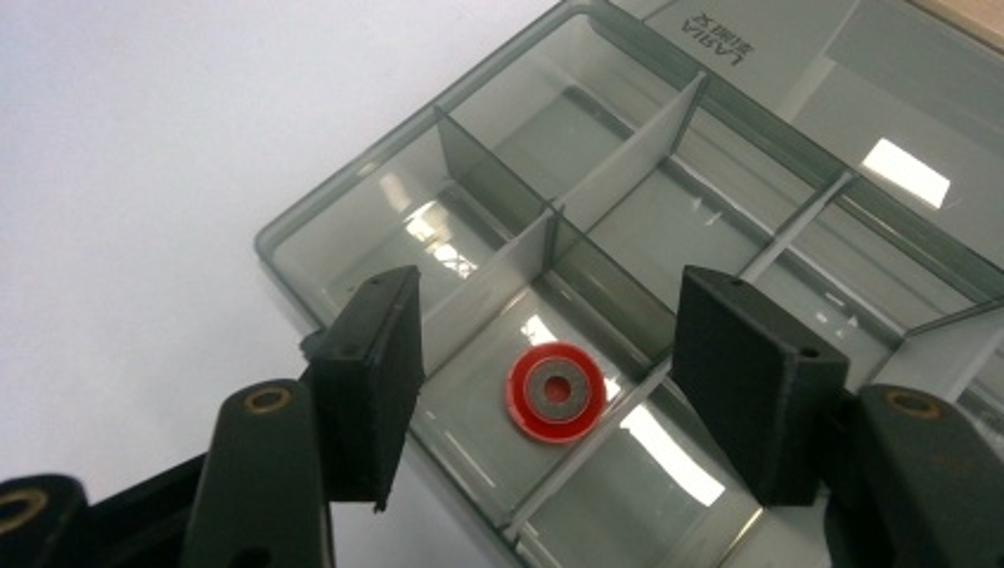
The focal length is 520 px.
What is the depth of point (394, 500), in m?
0.15
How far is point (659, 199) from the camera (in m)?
0.18
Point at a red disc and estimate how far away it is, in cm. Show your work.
Pixel: (555, 427)
Opposite edges: (507, 392), (605, 392)
Size in pixels = 605 - 507 = 98 px
True size ~ 2.9 cm
Depth = focal length * true size / size in pixels = 520 * 2.9 / 98 = 15.4 cm
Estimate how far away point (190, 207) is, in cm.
18.7
